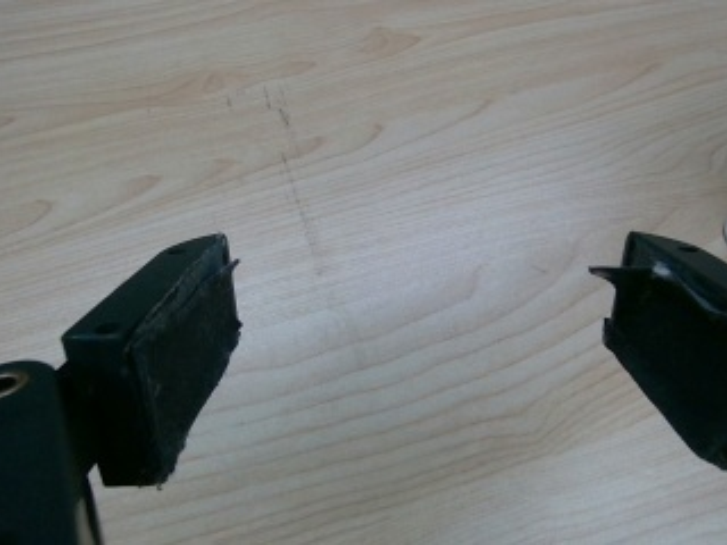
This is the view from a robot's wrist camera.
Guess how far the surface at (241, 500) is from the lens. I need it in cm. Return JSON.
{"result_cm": 18.1}
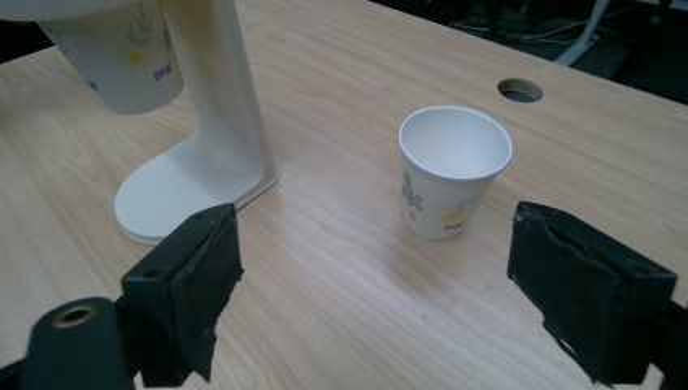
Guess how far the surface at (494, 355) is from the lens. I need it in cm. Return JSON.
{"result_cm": 22.0}
